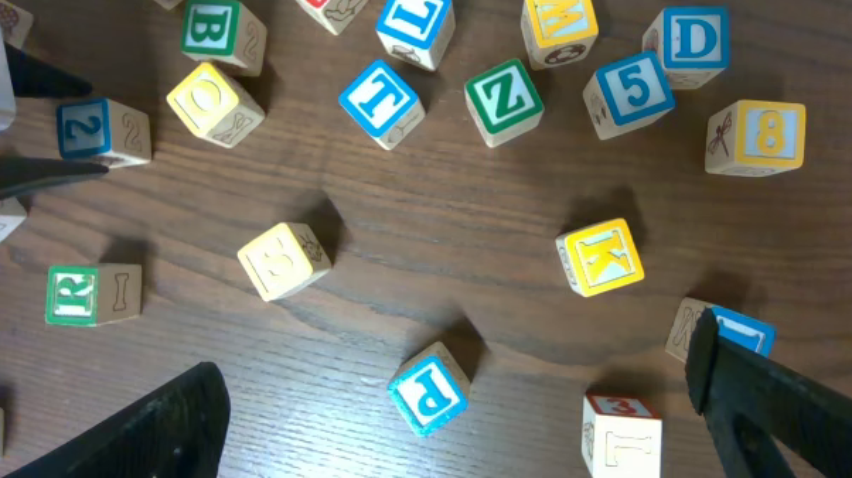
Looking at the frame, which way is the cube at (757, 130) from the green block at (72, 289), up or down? up
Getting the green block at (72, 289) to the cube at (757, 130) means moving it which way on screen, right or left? right
